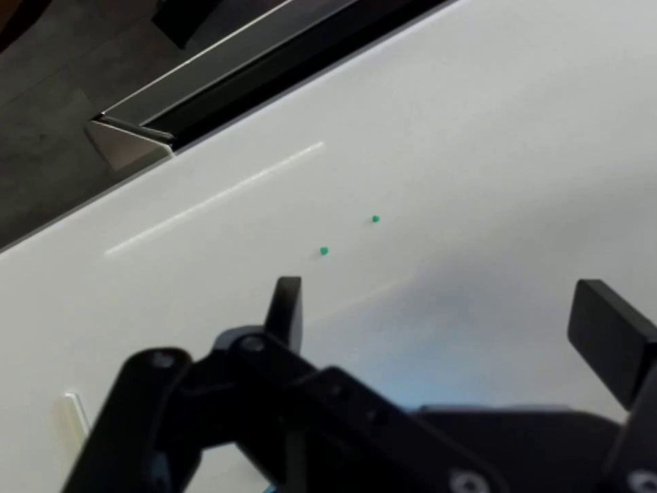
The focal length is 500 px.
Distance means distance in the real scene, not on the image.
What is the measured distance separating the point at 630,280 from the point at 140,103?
12.19 inches

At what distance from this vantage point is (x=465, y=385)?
320 millimetres

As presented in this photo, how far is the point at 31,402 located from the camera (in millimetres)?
343

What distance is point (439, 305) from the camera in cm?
29.7

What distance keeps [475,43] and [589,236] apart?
123mm

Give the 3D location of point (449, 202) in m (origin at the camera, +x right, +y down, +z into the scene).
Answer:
(0.066, -0.024, 0.272)

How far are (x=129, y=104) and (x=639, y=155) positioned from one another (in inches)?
11.49

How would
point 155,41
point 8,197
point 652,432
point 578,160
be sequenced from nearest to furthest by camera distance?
point 652,432 < point 578,160 < point 155,41 < point 8,197

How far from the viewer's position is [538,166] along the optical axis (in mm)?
261

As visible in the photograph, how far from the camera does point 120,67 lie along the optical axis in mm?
1120

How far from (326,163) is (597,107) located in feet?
0.456

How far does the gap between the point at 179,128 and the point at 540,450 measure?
0.290 metres

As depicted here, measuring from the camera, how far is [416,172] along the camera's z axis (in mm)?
266

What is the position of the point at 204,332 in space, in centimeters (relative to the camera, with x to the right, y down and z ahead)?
(-7.7, 5.3, 31.4)

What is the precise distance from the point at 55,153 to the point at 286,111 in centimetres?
115.5

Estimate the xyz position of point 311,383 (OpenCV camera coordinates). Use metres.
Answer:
(-0.003, 0.025, 0.093)

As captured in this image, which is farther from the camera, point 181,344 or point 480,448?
point 181,344

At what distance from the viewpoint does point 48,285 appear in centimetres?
30.7

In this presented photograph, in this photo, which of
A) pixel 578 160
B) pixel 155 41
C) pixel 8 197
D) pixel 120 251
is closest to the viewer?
pixel 578 160

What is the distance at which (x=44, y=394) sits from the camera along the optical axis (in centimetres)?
34.0

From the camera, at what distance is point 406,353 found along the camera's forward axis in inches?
12.28

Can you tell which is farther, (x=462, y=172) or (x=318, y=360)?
(x=318, y=360)
